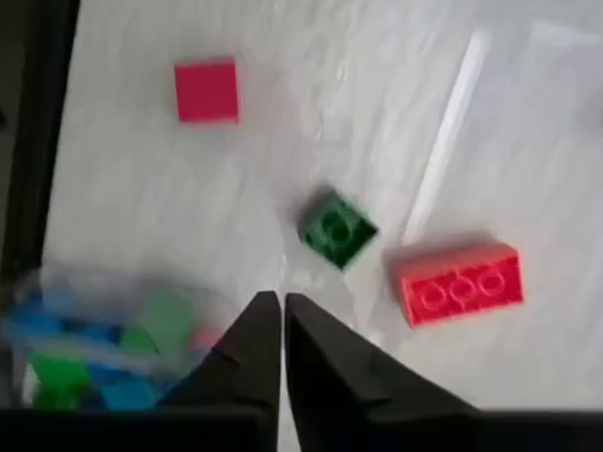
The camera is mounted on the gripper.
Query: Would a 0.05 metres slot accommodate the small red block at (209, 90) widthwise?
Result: yes
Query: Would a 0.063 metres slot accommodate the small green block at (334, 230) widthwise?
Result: yes
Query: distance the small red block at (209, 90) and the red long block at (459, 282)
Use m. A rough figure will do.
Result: 0.17 metres
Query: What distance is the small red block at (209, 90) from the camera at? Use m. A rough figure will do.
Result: 0.23 metres
